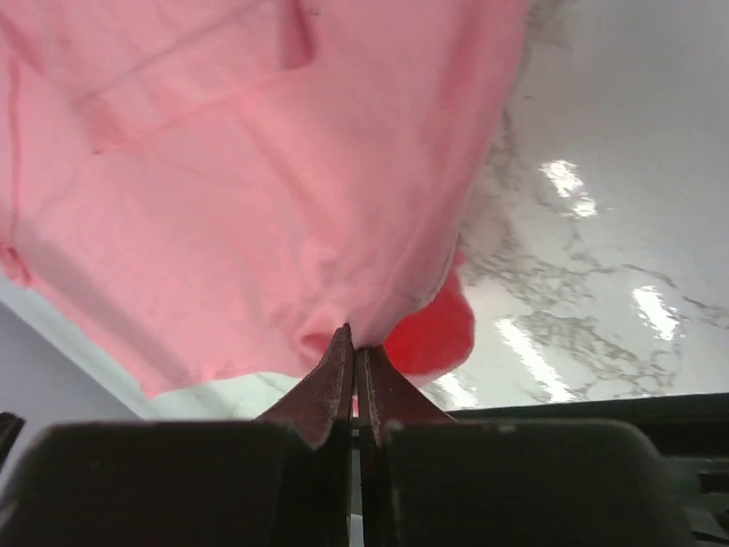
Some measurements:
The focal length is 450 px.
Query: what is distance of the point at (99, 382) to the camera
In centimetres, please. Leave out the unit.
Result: 71.8
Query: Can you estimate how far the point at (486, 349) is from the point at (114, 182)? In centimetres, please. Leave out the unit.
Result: 24.5
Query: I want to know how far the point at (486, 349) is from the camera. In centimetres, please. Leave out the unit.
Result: 21.8
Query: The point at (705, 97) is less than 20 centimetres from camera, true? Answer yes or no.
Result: yes
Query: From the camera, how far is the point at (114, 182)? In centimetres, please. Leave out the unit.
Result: 27.9
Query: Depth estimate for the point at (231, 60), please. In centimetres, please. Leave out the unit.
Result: 17.0
